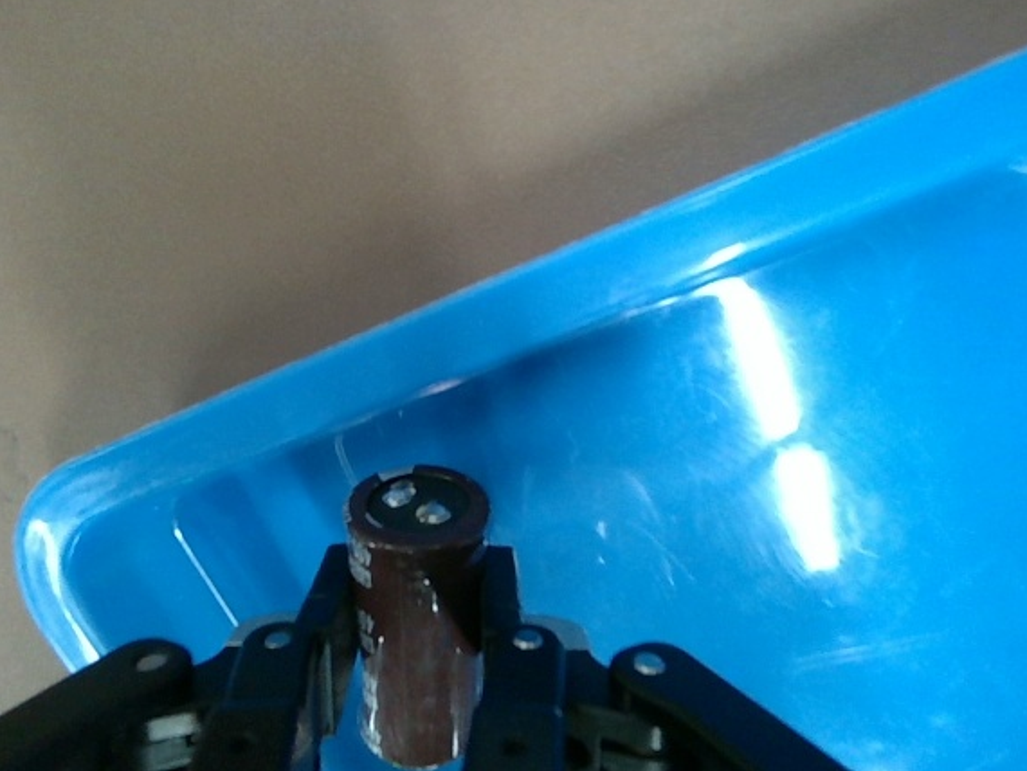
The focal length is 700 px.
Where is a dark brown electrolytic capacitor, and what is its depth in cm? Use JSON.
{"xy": [418, 629], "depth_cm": 12.9}
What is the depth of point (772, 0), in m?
0.130
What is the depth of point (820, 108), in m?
0.135
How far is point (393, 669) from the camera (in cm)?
13.3
